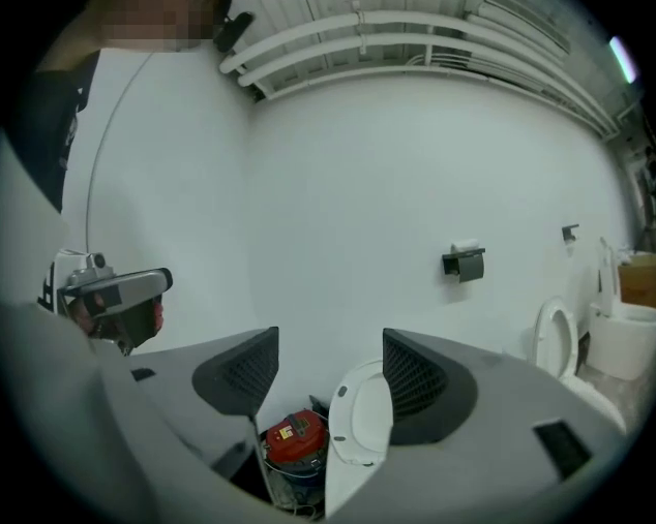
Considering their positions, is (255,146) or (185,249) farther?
(255,146)

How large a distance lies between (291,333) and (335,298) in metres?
0.345

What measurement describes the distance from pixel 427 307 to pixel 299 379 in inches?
33.38

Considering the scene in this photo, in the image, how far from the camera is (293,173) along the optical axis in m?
0.893

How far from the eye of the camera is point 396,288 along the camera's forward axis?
725 mm

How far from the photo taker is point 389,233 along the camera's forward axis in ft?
2.441

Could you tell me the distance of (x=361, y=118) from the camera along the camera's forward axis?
80.9 cm

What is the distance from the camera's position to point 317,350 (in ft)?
2.634

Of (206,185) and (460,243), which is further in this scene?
(206,185)

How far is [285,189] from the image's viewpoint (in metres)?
0.900

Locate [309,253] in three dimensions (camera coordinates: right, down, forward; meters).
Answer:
(-0.099, -0.045, 0.841)

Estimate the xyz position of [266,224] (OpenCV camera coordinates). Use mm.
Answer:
(-385, -232, 917)

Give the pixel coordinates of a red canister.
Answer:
[298,440]

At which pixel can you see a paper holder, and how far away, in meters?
[466,263], 0.549 meters

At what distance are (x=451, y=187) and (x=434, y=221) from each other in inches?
9.62

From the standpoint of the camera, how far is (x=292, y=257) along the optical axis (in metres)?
0.865

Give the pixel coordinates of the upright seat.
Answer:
(362, 421)

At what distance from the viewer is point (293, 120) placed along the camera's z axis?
935 millimetres

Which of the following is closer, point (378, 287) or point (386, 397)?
point (386, 397)

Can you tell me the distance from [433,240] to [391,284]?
31.2cm
